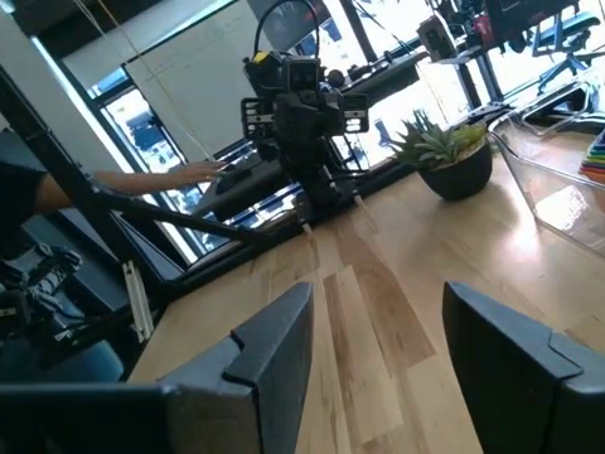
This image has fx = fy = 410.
Question: Nearer to camera: the point at (545, 37), or the point at (579, 104)?
Answer: The point at (579, 104).

Question: Which is the far one, the point at (120, 61) or the point at (82, 299)?
Answer: The point at (120, 61).

Question: What distance separates the point at (535, 110) from the camera, in m?
Answer: 0.599 meters.

Question: Camera-to-point at (340, 259) range, in m?
Answer: 0.581 meters.

Question: Depth estimate for the point at (358, 254), please. [m]
Answer: 0.563 meters.

Question: I'm wondering how far the point at (545, 37) is from the point at (579, 104). [m]
Answer: 3.261 meters.

Question: Distance between the point at (82, 299) and the point at (358, 254) please
[m]
Answer: 0.698 meters.

